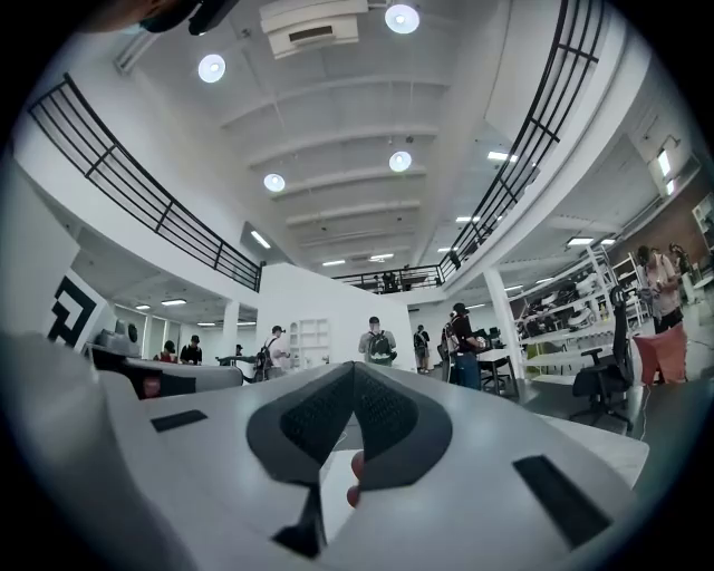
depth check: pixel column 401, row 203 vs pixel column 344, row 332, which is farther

Pixel column 401, row 203

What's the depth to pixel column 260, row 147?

~3.60 metres

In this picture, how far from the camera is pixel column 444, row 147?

~3.67 metres

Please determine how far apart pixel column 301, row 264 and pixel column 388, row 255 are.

~4.61 metres

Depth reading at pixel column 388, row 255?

~9.12 metres

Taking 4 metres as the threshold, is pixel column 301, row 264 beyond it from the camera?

Yes

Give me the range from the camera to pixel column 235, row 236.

~3.98 metres

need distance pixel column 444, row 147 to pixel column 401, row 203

~2.69 metres

